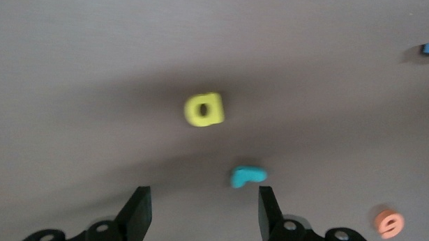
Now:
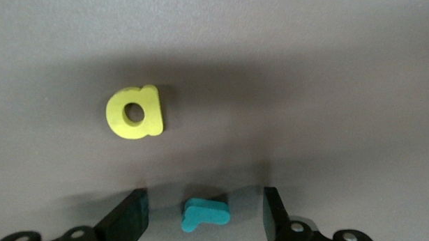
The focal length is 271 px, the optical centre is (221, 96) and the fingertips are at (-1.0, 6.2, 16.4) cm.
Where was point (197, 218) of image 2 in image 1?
[243, 178]
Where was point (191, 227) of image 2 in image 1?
[239, 184]
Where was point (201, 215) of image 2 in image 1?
[246, 176]
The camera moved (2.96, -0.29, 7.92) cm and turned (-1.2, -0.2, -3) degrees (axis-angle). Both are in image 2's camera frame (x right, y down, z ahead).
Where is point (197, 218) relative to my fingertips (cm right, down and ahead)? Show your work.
Match in image 1: (243, 178)
Lens distortion: small
Corrected for the turn = (243, 178) rotated by (1.2, 0.2, 3) degrees = (240, 173)
Parallax in y = 173 - 218 = -45 px
Pixels from centre = 173 - 96 = 77 px
Depth = (focal length * move down - pixels from centre * move ahead) / parallax = (271 * (-0.29) - 77 * 7.92) / (-45) = (-78.59 - 609.84) / (-45) = -688.43 / (-45) = 15.3 cm
Right of the camera = (x - centre x) * depth / focal length = (197 - 221) * 15.3 / 271 = -1.4 cm
Down from the camera = (y - centre y) * depth / focal length = (218 - 96) * 15.3 / 271 = 6.9 cm
Offset = (right, down, depth) - fingertips = (-1.4, 6.9, 15.3) - (-1.0, 6.2, 16.4) = (-0.4, 0.7, -1.1) cm
Between the fingers? yes
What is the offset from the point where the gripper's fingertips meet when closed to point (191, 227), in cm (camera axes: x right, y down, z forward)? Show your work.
Match in image 1: (239, 184)
Lens distortion: small
Corrected for the turn = (239, 184) rotated by (1.2, 0.2, 3) degrees = (235, 179)
Parallax in y = 179 - 227 = -48 px
Pixels from centre = 179 - 96 = 83 px
Depth = (focal length * move down - pixels from centre * move ahead) / parallax = (271 * (-0.29) - 83 * 7.92) / (-48) = (-78.59 - 657.36) / (-48) = -735.95 / (-48) = 15.3 cm
Right of the camera = (x - centre x) * depth / focal length = (191 - 221) * 15.3 / 271 = -1.7 cm
Down from the camera = (y - centre y) * depth / focal length = (227 - 96) * 15.3 / 271 = 7.4 cm
Offset = (right, down, depth) - fingertips = (-1.7, 7.4, 15.3) - (-1.0, 6.2, 16.4) = (-0.7, 1.2, -1.1) cm
Between the fingers? maybe
